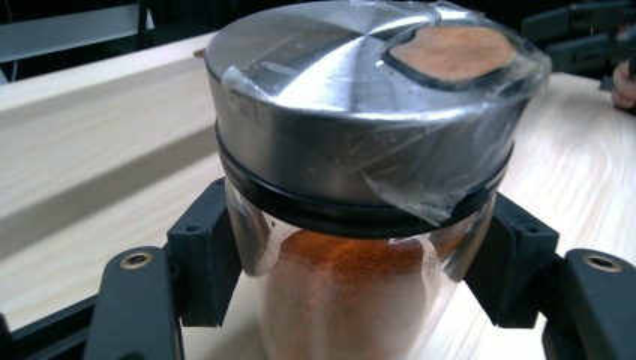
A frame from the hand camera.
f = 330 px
unlabelled spice jar in view: Yes
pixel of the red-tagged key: Not in frame
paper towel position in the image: Can't see any paper towel
